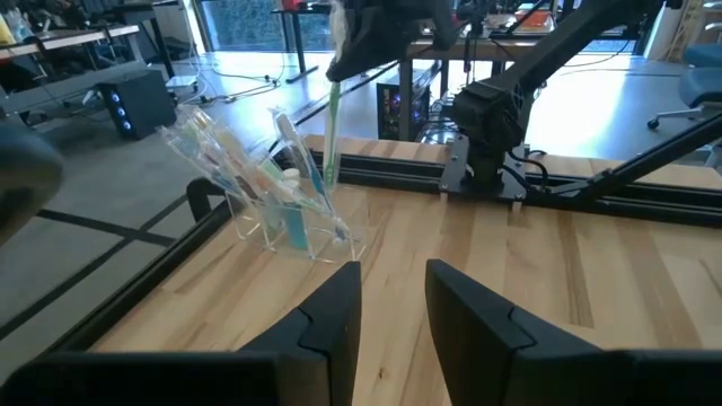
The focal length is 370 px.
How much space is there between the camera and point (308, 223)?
1.513ft

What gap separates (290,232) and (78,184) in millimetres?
2785

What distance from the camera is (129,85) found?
9.680 ft

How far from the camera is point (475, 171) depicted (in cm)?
55.6

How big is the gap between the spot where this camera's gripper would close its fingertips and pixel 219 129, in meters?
0.348

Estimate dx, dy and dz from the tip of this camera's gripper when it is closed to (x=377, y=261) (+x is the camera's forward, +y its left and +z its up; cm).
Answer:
(35.4, -0.8, -5.0)

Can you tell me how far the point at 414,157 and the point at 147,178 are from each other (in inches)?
96.24

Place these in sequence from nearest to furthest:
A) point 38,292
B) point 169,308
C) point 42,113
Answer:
point 169,308, point 38,292, point 42,113

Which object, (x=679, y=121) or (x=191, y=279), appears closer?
(x=191, y=279)

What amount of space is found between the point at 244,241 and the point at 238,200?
0.223 feet

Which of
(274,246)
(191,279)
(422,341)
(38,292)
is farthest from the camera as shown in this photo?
(38,292)

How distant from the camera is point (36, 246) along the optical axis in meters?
1.955

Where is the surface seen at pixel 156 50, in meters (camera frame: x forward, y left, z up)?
(3.899, 2.232, 1.684)

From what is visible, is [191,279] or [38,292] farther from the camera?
[38,292]

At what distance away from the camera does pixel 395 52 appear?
1.246ft

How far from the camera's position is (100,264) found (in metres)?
1.782

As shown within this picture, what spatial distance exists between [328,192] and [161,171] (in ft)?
8.480

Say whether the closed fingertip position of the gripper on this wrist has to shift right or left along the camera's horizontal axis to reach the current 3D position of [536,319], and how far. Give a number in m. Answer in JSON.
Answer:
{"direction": "right", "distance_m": 0.023}

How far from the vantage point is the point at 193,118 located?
0.419 m

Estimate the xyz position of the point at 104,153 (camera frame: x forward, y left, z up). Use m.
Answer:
(2.937, 2.103, 0.426)

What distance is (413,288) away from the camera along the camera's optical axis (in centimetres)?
42.0

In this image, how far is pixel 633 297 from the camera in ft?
1.270

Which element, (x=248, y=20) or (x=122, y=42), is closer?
(x=122, y=42)

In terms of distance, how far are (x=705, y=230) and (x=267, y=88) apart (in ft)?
13.485

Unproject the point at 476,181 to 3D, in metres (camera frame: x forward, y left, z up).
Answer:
(0.560, -0.174, 0.039)

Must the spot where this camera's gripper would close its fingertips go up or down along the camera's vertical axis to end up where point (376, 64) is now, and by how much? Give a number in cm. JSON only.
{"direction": "up", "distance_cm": 16.7}

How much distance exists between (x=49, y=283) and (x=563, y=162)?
2.159 metres
